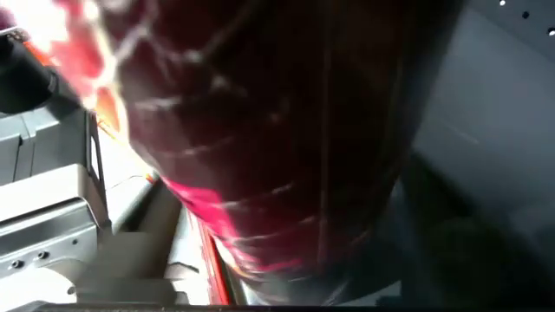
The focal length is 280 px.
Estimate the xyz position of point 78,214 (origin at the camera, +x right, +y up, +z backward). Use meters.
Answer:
(-0.232, -0.069, -0.329)

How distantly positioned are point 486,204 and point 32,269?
0.425 m

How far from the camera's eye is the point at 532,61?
22.8 cm

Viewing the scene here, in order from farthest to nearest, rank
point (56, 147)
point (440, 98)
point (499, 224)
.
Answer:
point (56, 147) → point (440, 98) → point (499, 224)

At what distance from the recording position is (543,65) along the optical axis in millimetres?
225

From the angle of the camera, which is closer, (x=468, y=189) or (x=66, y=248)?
(x=468, y=189)

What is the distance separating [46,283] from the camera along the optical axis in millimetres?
292

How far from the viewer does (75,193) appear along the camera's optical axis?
0.326m

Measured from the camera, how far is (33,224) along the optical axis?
316 millimetres

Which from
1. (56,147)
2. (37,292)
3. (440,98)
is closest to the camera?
(440,98)

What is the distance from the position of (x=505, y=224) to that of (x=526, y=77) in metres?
0.130

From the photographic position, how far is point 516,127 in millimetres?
204

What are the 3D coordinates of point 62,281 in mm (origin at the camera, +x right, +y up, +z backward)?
(-219, -129, -287)

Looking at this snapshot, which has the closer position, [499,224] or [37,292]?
[499,224]

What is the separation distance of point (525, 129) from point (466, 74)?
6.2 centimetres

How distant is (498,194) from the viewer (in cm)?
18.2

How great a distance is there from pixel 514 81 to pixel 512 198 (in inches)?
4.03

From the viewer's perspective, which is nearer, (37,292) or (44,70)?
(37,292)

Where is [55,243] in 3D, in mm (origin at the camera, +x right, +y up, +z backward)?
(-253, -100, -321)

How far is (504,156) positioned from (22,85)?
523 mm

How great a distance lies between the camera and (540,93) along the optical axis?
21.5cm

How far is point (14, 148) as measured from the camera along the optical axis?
0.359 m

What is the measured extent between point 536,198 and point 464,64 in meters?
0.120
